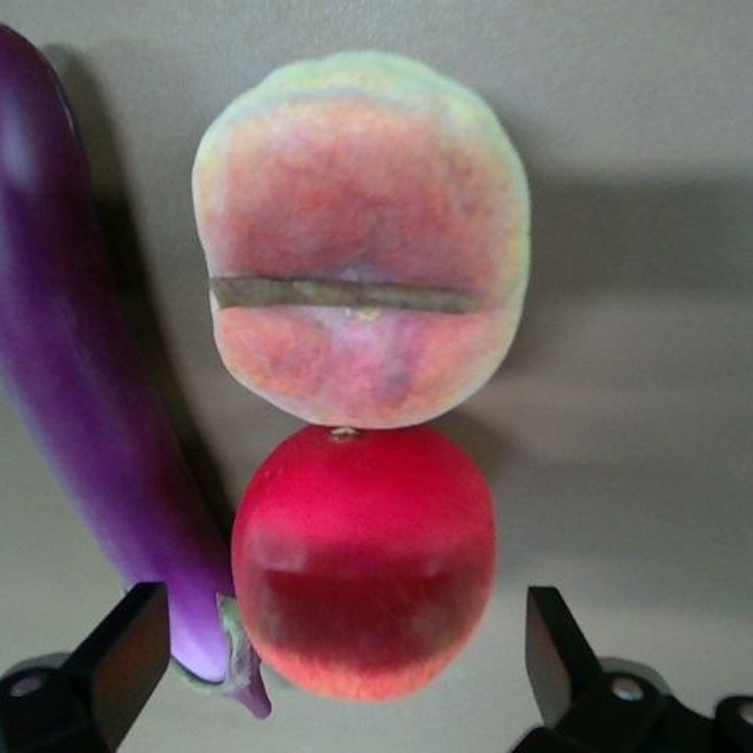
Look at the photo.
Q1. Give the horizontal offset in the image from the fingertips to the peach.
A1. 0.004 m to the right

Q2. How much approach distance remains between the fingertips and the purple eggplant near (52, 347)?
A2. 0.017 m

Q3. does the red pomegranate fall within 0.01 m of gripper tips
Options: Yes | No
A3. No

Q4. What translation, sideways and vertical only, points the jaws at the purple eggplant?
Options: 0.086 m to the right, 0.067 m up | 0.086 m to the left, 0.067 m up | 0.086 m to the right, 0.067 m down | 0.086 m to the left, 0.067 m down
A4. 0.086 m to the left, 0.067 m up

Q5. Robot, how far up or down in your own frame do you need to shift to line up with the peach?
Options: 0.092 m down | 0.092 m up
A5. 0.092 m up

